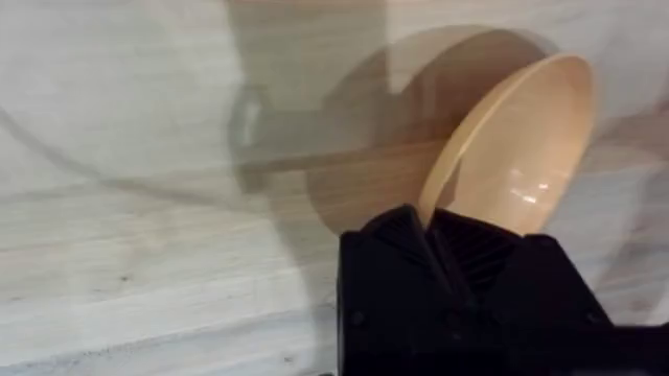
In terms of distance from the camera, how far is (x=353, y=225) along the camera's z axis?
279 mm

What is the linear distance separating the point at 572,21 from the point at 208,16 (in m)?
0.217

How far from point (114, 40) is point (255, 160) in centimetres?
9.5

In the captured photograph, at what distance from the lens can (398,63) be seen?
226mm

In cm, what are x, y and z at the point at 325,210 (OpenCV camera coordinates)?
(-0.4, 1.3, 26.8)

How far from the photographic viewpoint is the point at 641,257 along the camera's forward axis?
380mm

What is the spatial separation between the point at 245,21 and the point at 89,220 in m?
0.153

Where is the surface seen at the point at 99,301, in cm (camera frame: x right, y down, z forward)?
(-16.1, 7.6, 26.4)

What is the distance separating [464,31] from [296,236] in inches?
6.73

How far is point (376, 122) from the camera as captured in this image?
242 millimetres

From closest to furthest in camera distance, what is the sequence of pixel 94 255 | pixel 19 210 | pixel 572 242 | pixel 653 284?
1. pixel 19 210
2. pixel 94 255
3. pixel 572 242
4. pixel 653 284

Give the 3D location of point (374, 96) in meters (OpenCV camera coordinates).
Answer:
(0.026, -0.058, 0.233)

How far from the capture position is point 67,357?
283 millimetres

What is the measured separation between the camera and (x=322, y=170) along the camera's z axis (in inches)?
9.88

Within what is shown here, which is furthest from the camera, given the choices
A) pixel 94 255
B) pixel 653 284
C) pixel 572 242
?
pixel 653 284

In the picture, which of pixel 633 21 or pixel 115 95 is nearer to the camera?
pixel 115 95

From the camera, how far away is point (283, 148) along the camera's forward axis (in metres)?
0.237

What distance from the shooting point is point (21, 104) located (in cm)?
19.4

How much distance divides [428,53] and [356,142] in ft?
0.223

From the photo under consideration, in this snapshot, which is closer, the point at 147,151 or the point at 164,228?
the point at 147,151

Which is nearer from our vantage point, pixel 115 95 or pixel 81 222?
pixel 115 95

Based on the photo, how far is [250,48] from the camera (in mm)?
204

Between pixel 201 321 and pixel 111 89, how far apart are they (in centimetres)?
18.1
